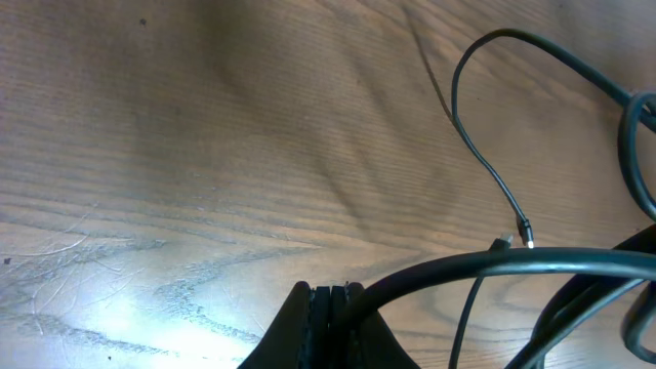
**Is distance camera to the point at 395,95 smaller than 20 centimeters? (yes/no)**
No

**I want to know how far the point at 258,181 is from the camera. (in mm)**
236 millimeters

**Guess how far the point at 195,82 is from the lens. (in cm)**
21.8 centimeters

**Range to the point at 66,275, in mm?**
189 millimeters

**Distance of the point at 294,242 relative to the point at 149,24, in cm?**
17.3 centimeters

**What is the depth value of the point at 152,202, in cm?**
20.8 centimeters

